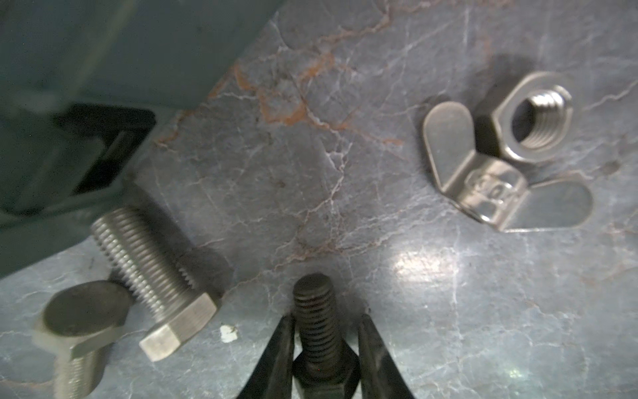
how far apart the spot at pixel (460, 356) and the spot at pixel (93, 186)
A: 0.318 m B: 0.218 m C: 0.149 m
C

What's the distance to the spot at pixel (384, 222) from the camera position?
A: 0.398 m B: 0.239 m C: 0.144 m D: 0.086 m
D

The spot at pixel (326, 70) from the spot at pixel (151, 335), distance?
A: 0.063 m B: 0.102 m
B

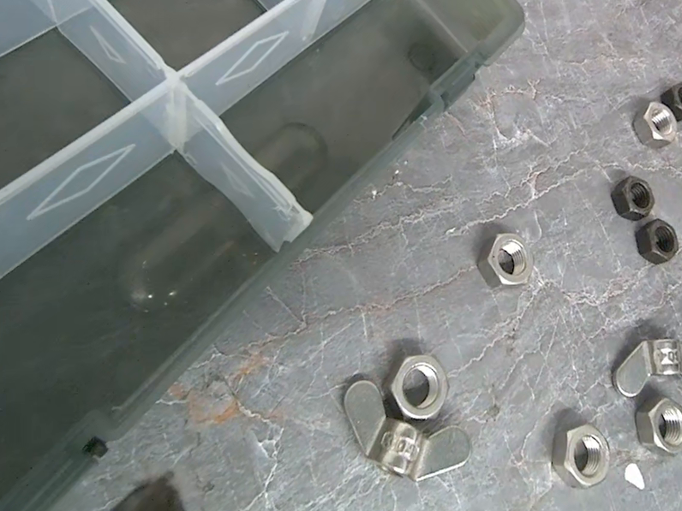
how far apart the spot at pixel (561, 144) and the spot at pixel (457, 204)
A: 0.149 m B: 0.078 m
B

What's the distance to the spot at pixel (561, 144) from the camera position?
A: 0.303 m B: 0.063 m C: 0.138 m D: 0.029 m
A

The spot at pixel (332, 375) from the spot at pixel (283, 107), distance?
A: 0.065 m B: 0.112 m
B

